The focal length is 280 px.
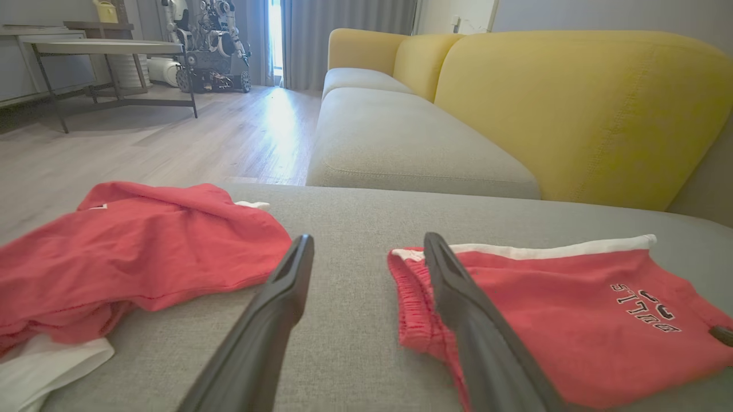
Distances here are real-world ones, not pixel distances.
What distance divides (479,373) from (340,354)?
0.155 meters

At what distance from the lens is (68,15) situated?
6.478 ft

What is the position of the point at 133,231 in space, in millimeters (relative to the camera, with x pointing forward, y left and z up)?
(213, 180, -11)

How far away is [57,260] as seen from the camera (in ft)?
0.564

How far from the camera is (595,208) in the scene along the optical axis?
0.471 m

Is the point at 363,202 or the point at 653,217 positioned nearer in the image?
the point at 363,202

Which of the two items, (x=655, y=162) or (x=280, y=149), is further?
(x=280, y=149)

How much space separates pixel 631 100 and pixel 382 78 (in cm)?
175.6

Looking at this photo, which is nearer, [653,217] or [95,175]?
[653,217]

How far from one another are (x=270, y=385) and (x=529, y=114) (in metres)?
0.931

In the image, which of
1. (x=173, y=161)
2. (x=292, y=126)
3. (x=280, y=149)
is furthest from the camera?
(x=292, y=126)

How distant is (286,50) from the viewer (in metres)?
3.251

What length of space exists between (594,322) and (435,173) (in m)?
0.475

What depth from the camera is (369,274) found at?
266 mm

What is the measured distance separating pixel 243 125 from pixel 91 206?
75.72 inches

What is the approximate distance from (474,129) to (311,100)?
2.276m

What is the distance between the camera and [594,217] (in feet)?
1.406

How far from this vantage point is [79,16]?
6.739 ft

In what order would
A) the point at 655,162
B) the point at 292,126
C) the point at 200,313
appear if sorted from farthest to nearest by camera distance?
the point at 292,126, the point at 655,162, the point at 200,313

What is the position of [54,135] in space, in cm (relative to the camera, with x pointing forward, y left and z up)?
(144.8, 171.7, 45.6)

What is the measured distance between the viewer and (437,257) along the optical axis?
0.092 m

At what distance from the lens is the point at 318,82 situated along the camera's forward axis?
11.359 feet

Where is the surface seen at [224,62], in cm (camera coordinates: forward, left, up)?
(282.2, 144.9, 159.6)
